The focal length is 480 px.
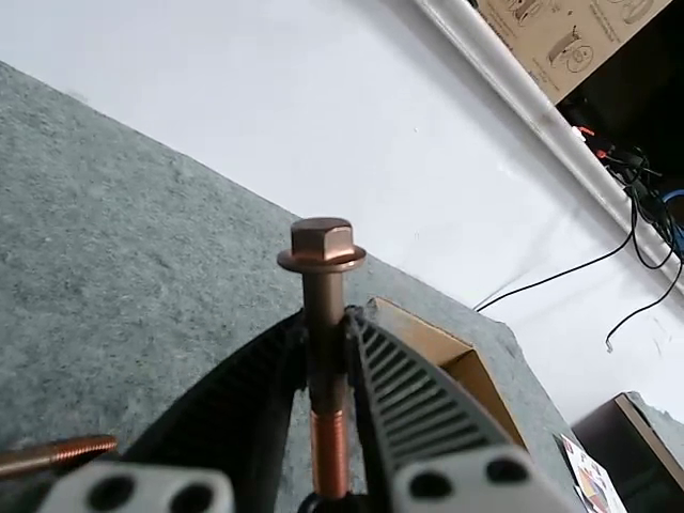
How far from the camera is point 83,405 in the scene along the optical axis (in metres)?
0.22

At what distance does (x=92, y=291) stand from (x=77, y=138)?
0.15 meters

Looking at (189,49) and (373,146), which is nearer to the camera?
(189,49)

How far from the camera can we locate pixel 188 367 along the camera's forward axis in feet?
0.92

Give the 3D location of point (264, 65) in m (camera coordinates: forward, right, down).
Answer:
(0.432, -0.068, -0.170)

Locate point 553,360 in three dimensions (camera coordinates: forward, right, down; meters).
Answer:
(0.901, 0.395, 0.194)

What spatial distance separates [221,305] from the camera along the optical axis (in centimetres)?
33.9

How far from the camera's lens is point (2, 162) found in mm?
297

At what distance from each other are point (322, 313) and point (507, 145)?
52.5cm

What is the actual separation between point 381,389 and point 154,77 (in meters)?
0.40

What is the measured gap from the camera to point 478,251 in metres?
0.68

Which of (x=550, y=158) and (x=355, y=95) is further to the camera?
(x=550, y=158)

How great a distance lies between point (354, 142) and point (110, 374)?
34.9cm

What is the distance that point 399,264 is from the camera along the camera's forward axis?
0.65 meters

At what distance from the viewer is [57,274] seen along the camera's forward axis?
0.872 feet

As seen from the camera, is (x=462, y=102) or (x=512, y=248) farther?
(x=512, y=248)

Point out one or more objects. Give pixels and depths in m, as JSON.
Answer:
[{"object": "copper bolt", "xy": [323, 322], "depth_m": 0.114}]

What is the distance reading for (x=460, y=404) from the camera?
9.1 centimetres
